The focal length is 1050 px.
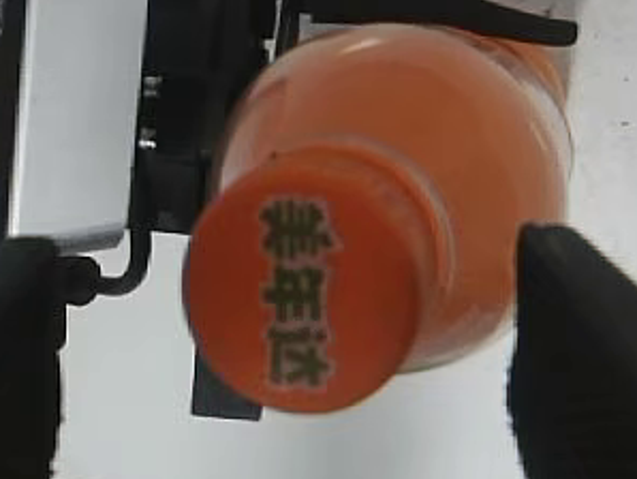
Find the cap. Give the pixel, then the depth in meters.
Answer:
(298,281), 0.123 meters

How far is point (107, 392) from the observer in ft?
1.328

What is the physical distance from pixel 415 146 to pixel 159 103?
100 millimetres

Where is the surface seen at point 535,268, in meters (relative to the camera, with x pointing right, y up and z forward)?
(0.022, -0.003, 0.110)

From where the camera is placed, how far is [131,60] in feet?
0.608

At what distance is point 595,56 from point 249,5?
137 millimetres

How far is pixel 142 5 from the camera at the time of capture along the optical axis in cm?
18.4

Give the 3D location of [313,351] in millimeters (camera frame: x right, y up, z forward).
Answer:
(-1, -13, 124)

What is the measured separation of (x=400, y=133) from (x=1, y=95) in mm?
75

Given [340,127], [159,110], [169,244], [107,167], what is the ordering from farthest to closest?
[169,244] > [159,110] > [107,167] > [340,127]

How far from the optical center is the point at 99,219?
0.624ft

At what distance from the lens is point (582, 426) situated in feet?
0.327

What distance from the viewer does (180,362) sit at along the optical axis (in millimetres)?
395

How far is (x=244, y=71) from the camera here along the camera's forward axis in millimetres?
247

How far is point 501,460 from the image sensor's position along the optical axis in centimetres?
37.6

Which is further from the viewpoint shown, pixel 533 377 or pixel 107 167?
pixel 107 167

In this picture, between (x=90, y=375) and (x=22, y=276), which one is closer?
(x=22, y=276)
